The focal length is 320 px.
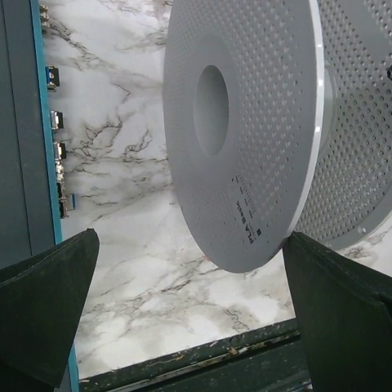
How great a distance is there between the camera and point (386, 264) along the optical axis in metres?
0.421

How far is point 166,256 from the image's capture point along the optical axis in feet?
1.002

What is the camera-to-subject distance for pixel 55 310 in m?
0.111

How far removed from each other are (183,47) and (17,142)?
0.417 ft

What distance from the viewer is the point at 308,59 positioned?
0.113m

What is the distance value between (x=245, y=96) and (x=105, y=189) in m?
0.170

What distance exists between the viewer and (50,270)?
10.7 centimetres

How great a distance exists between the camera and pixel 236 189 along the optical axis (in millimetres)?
163

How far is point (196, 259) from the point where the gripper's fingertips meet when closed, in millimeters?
173

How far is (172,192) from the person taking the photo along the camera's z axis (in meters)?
0.302

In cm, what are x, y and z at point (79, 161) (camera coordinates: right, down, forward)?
(-9.7, -2.8, 27.0)

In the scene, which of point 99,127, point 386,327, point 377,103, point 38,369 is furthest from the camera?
point 99,127

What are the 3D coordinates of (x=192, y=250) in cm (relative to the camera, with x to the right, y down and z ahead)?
(-0.3, 5.4, 31.5)

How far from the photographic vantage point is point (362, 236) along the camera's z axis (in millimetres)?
159

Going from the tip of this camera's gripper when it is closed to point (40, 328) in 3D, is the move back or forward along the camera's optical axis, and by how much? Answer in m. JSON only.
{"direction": "back", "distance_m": 0.048}

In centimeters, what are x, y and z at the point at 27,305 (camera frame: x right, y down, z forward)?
(-4.9, 3.2, 9.4)

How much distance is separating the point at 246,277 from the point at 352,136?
210mm

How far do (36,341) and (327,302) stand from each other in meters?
0.092

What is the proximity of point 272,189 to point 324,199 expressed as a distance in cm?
6.4

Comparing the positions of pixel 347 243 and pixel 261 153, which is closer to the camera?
pixel 261 153

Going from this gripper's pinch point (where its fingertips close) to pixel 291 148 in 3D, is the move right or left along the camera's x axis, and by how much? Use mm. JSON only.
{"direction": "right", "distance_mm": 39}

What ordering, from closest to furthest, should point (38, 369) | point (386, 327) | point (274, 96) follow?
point (386, 327) → point (38, 369) → point (274, 96)

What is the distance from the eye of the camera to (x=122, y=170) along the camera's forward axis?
11.17 inches

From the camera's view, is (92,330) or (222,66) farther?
(92,330)

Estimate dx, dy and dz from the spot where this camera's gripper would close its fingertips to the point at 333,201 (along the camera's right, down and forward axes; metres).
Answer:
(0.079, -0.018, 0.028)

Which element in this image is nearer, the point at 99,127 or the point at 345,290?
the point at 345,290

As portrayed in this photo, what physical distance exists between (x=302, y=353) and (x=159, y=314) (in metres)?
0.197
